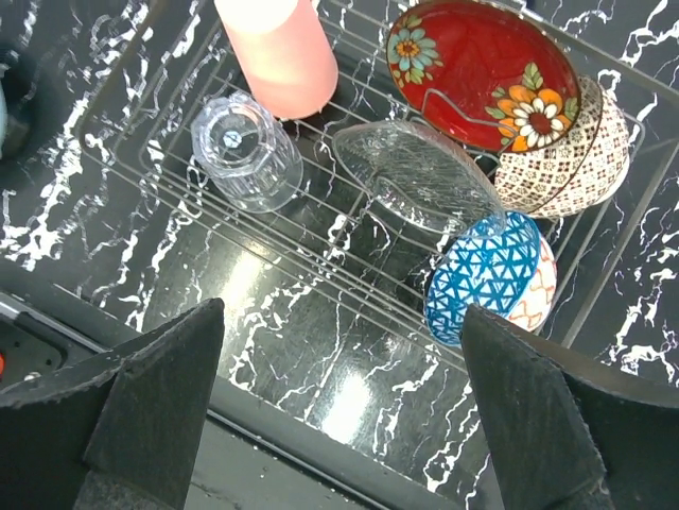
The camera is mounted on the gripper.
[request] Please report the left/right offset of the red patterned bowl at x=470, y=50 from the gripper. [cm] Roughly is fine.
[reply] right: 10 cm
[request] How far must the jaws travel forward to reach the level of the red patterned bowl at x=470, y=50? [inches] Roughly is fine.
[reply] 10 in
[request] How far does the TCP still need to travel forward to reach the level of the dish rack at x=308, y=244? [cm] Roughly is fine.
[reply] 20 cm
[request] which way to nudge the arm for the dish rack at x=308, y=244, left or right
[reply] left
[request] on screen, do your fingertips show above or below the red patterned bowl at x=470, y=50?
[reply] below
